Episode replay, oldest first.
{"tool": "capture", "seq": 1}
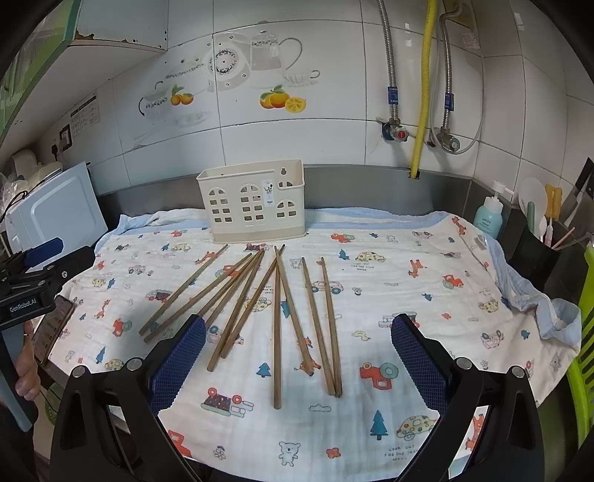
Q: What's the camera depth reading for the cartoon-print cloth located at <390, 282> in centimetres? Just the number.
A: 33.4
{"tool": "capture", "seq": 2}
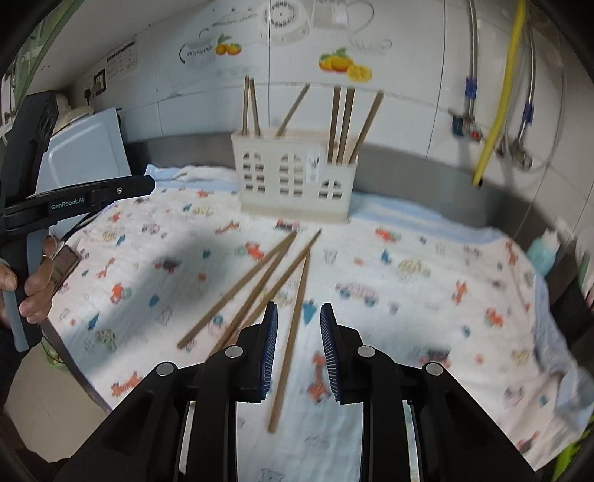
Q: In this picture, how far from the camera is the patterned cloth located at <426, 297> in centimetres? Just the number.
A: 26.9
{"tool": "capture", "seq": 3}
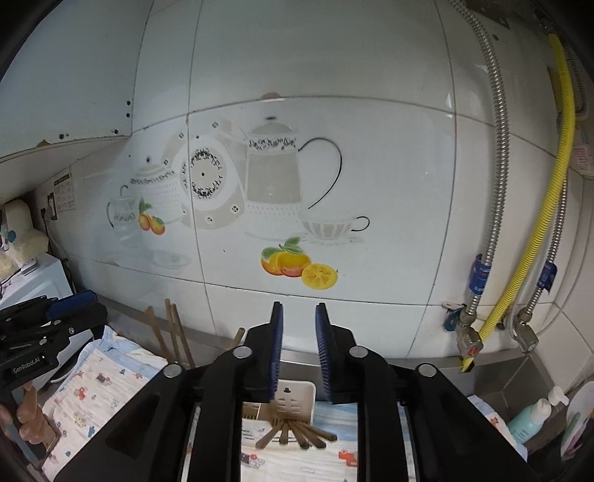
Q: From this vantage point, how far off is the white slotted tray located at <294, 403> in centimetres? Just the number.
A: 27.1
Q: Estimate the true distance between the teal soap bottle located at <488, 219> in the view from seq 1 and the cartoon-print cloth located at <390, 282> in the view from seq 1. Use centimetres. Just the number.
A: 27.6
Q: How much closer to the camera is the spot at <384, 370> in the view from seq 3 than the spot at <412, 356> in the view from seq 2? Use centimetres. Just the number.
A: 14.3
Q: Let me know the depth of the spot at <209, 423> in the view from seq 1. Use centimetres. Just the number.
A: 17.5
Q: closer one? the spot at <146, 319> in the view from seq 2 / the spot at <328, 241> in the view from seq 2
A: spot at <146, 319> in the view from seq 2
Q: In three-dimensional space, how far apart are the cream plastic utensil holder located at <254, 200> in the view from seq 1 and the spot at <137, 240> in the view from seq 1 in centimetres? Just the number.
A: 35.4
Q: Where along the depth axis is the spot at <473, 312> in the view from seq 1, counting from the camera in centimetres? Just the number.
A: 26.3
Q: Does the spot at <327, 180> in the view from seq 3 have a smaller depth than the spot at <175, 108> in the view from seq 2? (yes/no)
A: Yes.
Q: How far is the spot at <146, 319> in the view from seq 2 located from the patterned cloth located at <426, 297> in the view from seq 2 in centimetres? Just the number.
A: 36.7
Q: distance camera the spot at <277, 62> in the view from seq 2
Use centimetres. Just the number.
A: 32.8
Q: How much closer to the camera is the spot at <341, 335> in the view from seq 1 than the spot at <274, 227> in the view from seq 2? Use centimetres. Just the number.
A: 10.7
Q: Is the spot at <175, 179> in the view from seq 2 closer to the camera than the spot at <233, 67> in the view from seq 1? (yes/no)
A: No.
